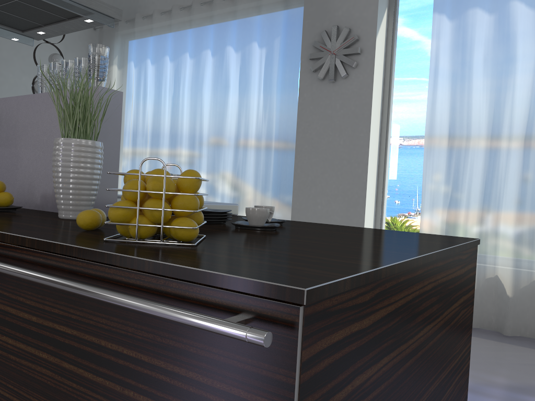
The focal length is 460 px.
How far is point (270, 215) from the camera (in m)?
1.736
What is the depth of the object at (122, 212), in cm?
96.5
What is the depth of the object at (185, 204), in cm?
99.7
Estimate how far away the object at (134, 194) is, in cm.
98.6
